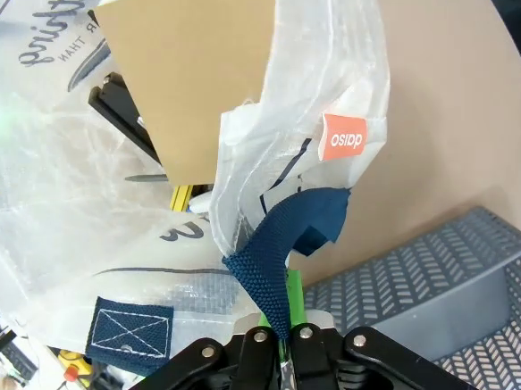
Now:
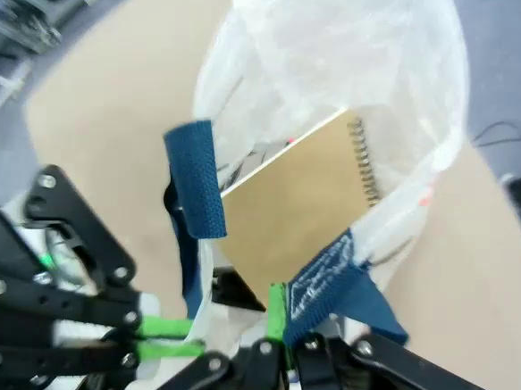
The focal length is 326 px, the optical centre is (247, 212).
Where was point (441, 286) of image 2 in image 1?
[437, 114]
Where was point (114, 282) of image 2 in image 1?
on the gripper
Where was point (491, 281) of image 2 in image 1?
[496, 119]
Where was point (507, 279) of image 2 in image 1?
[515, 122]
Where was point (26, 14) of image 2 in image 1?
out of view
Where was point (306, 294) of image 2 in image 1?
moved
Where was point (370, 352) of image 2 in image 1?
on the gripper
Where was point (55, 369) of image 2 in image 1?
on the gripper
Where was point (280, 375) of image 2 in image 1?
on the gripper
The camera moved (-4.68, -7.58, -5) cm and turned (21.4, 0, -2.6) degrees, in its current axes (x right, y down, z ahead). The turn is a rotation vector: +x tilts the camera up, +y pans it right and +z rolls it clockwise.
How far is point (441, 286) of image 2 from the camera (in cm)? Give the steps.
In image 1: (437, 114)
Lens distortion: too large to triangulate
Depth ≈ 36.2 cm
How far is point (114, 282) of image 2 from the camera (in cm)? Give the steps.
In image 1: it moves with the camera, so can't triangulate
Depth ≈ 11.3 cm
